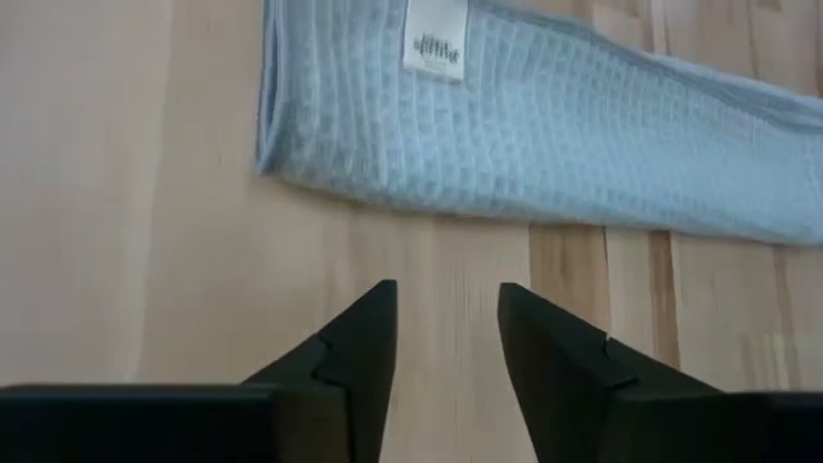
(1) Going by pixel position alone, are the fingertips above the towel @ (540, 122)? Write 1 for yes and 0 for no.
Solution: 0
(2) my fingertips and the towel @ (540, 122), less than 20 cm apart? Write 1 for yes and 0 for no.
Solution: 1
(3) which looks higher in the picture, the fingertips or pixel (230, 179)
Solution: pixel (230, 179)
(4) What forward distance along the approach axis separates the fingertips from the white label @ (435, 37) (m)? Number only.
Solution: 0.072
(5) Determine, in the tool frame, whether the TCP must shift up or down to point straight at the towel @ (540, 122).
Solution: up
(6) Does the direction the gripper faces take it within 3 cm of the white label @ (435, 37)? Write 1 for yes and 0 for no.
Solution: 0
